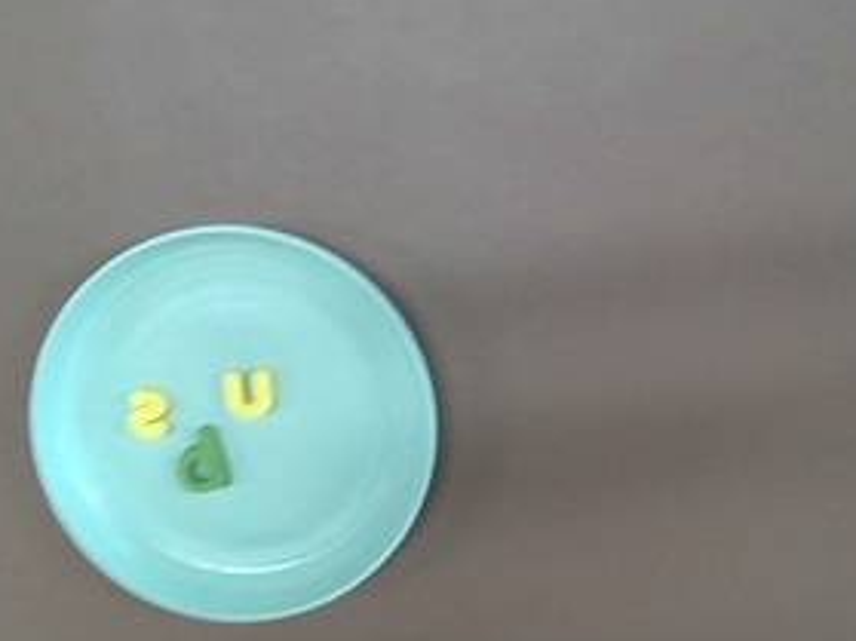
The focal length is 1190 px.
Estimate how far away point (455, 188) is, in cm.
57.4
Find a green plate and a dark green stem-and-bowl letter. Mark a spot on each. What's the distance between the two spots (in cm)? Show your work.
Green plate: pixel (314, 516), depth ≈ 60.1 cm
Dark green stem-and-bowl letter: pixel (210, 464), depth ≈ 59.9 cm
Offset in the image plane ≈ 5.9 cm
Depth offset = 60.1 − 59.9 = 0.2 cm
Distance = √(offset in the image plane² + depth offset²) = √(5.9² + 0.2²) = 5.9 cm
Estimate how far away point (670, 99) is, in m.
0.559
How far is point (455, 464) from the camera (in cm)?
59.8
